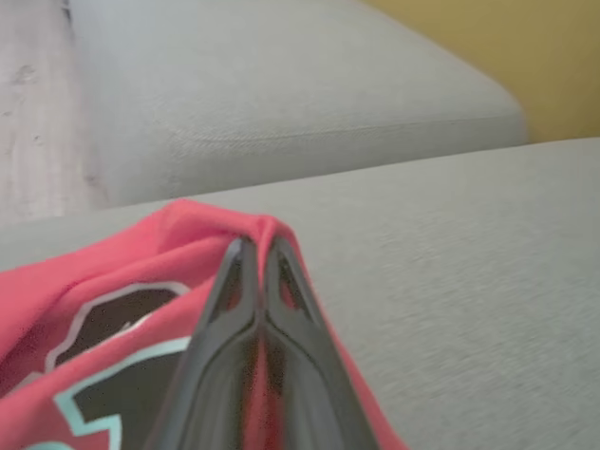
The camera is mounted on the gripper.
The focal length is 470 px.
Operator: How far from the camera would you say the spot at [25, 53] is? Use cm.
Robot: 131.7cm
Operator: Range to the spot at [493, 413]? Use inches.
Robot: 8.6in
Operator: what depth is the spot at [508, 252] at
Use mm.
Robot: 320mm
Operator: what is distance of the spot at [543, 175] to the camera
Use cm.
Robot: 43.4cm
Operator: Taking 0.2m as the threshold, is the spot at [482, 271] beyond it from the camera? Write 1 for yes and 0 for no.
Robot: 1
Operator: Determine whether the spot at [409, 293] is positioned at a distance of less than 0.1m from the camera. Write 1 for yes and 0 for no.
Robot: 0
